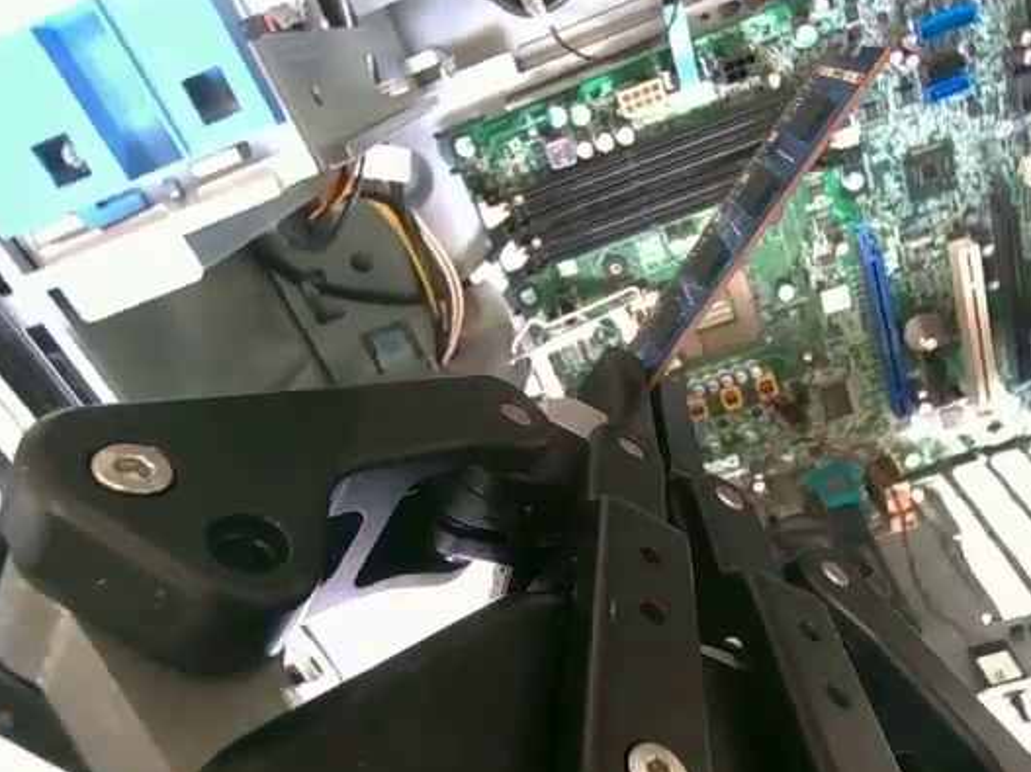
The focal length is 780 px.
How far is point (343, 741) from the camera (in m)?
0.06
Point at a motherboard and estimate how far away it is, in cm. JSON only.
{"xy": [879, 343], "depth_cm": 38.1}
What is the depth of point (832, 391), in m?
0.39
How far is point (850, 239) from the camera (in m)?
0.36
